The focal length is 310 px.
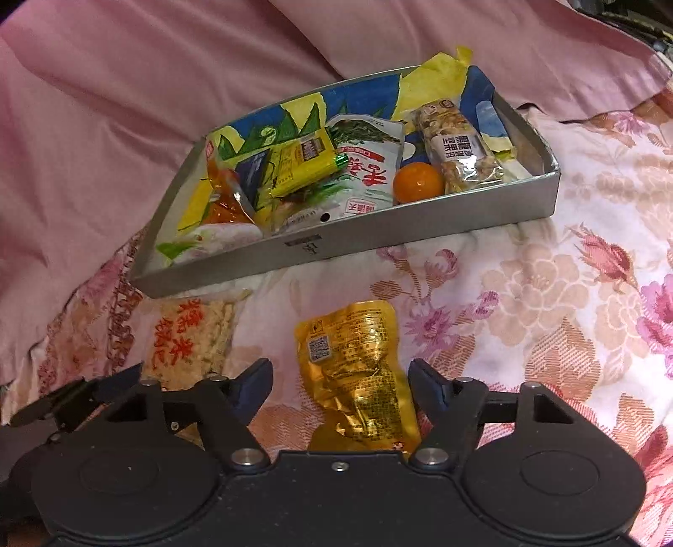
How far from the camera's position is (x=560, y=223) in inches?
6.47

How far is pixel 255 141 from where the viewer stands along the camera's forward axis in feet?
1.177

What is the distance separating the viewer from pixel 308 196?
221 millimetres

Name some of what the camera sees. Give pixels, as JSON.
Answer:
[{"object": "crinkled gold foil pouch", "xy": [358, 375]}]

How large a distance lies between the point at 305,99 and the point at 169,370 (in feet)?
1.107

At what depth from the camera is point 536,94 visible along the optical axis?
239mm

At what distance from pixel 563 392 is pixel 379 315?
106 mm

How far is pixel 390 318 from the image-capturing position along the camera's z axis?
0.554ft

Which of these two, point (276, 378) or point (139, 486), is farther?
point (276, 378)

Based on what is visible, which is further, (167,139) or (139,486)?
(167,139)

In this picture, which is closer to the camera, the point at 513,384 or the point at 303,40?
the point at 513,384

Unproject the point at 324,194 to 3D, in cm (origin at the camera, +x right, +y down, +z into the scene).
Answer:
(-1.1, -6.9, 21.9)

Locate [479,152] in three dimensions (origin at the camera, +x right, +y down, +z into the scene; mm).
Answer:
(91, -91, 178)

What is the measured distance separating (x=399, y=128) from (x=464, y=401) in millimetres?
269

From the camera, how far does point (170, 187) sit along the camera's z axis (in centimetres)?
31.6

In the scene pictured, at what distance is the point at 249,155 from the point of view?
34.6cm

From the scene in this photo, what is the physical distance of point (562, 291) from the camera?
142mm

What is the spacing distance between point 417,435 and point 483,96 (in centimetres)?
28.3
